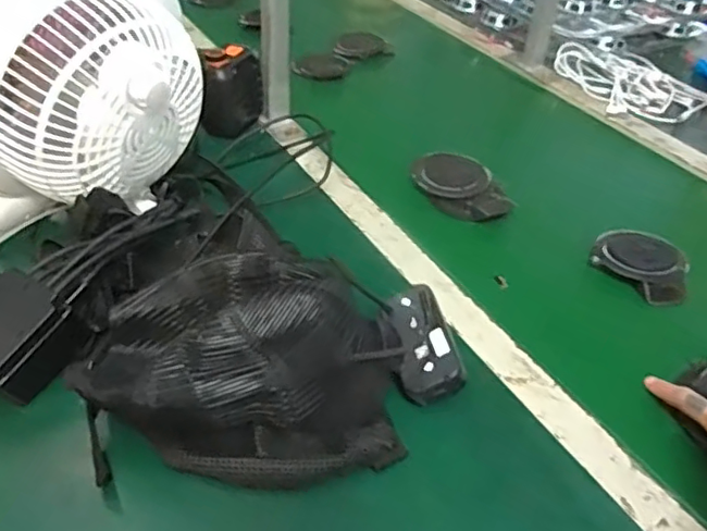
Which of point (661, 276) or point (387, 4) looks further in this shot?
point (387, 4)

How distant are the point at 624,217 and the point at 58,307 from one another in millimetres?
795

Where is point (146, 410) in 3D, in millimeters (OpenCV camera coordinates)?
(-134, 94, 403)

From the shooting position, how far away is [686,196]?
0.846 metres

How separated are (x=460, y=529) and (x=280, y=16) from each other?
1.936ft

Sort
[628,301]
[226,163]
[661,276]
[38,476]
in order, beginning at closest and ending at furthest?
[38,476]
[661,276]
[226,163]
[628,301]

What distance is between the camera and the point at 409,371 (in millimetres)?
490

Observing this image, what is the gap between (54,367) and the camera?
487mm

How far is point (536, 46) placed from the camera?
0.951 metres

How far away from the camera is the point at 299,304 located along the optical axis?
454 millimetres

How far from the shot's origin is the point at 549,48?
98.4cm

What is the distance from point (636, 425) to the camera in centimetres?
87.1

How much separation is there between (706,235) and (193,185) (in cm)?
64.5

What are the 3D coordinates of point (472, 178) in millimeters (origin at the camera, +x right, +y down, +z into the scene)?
(135, -98, 705)

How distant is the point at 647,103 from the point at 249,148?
55.7cm

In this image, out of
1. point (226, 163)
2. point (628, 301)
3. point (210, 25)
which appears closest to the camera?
point (226, 163)

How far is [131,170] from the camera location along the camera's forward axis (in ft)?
1.900

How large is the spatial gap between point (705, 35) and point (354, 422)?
1.022 meters

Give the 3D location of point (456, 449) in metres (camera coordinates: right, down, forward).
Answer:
(0.077, 0.139, 0.469)

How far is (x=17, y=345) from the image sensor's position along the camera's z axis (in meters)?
0.449

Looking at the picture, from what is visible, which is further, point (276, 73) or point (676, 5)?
point (676, 5)

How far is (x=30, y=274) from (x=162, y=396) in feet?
0.561
